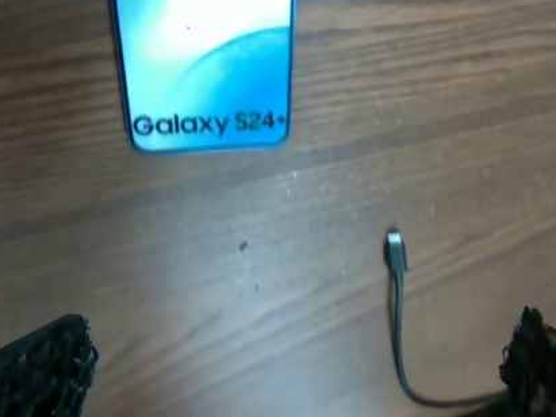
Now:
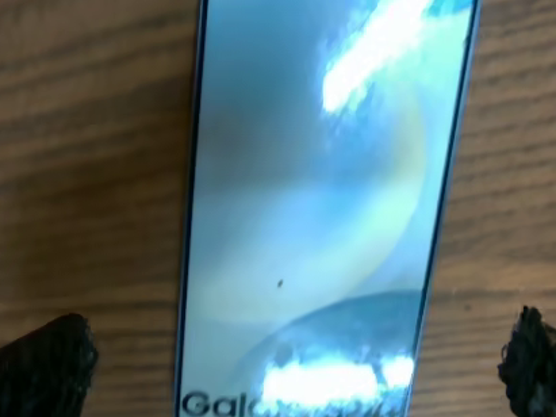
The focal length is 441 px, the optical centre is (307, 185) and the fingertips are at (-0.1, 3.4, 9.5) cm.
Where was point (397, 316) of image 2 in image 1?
[275, 43]
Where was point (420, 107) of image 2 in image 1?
out of view
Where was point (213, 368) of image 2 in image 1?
[151, 96]
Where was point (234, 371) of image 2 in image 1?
[166, 96]
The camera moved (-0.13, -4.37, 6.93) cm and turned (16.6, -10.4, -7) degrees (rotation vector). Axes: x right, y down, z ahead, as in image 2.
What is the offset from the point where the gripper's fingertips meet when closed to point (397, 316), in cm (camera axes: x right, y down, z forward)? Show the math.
Same point in image 1: (275, 43)
Lens distortion: small
Corrected for the turn = (275, 43) rotated by (-16.6, 10.4, 7) degrees = (364, 177)
Disparity in y = 177 - 316 = -139 px
Pixels from centre = 177 - 185 = -8 px
Depth = (focal length * move down - pixels from centre * move ahead) / disparity = (441 * (-4.37) - (-8) * 6.93) / (-139) = (-1927.17 - (-55.44)) / (-139) = -1871.73 / (-139) = 13.5 cm
Right of the camera = (x - centre x) * depth / focal length = (397 - 307) * 13.5 / 441 = 2.8 cm
Down from the camera = (y - centre y) * depth / focal length = (316 - 185) * 13.5 / 441 = 4.0 cm
Offset = (right, down, depth) - fingertips = (2.8, 4.0, 13.5) - (-0.1, 3.4, 9.5) = (2.9, 0.6, 4.0) cm
Between the fingers? no
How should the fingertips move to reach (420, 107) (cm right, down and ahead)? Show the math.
Same point in image 1: out of view, so can't triangulate
Depth by eye: about 12.7 cm
Right of the camera = (x - centre x) * depth / focal length = (420 - 307) * 12.7 / 441 = 3.3 cm
Down from the camera = (y - centre y) * depth / focal length = (107 - 185) * 12.7 / 441 = -2.2 cm
Offset = (right, down, depth) - fingertips = (3.3, -2.2, 12.7) - (-0.1, 3.4, 9.5) = (3.4, -5.6, 3.2) cm
Between the fingers? no
